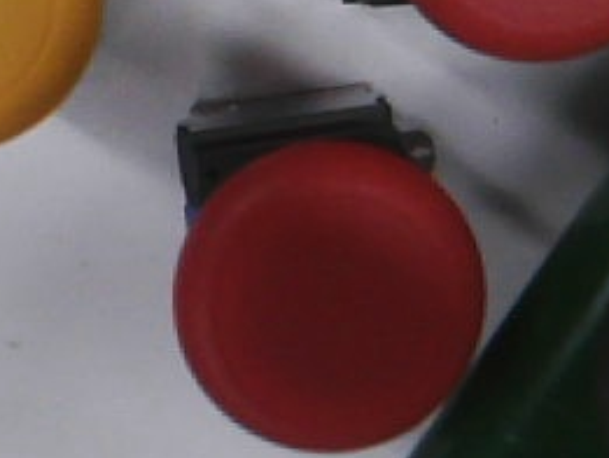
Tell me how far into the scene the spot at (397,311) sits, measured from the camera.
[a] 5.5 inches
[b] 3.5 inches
[a]
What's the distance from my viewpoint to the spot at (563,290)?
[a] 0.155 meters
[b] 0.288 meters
[a]
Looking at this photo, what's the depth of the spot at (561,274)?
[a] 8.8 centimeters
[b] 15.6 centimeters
[b]
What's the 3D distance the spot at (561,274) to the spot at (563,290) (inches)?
0.1 inches
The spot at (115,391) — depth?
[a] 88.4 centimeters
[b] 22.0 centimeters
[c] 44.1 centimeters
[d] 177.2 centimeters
[b]
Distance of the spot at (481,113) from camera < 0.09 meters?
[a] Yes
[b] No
[b]
